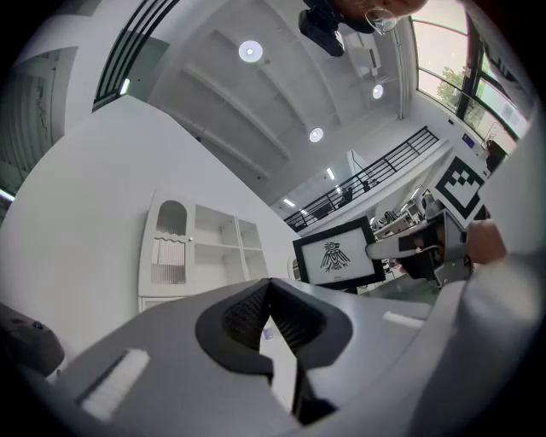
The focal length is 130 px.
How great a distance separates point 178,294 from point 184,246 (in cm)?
27.3

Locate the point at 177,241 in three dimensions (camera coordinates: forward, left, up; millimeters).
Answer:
(628, 543, -137)

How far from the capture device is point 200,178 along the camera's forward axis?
1340 mm

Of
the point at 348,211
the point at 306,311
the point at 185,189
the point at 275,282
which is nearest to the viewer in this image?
the point at 306,311

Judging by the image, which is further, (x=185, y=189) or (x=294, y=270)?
(x=294, y=270)

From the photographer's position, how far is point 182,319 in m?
0.047

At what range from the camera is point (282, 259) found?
193.5 centimetres

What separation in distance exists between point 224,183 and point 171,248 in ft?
4.247

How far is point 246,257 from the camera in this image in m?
1.302

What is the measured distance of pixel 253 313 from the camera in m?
0.083

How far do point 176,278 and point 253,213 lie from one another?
4.753 ft

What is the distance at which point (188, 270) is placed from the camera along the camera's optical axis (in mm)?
605

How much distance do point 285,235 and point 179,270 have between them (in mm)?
1992

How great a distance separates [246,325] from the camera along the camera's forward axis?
7.3cm

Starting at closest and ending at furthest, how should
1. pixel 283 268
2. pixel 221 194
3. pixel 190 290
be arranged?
pixel 190 290 < pixel 221 194 < pixel 283 268

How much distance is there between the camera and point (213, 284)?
90.1 centimetres

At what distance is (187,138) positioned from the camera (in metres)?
1.448

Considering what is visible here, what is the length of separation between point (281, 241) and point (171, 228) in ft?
5.620

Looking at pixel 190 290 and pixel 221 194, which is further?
pixel 221 194

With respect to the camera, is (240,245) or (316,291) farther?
(240,245)

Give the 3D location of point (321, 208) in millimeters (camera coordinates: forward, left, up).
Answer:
(5149, -2015, 347)

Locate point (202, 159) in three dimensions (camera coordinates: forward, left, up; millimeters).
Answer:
(1534, 947, 784)

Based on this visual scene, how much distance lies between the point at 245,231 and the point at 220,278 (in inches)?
22.97
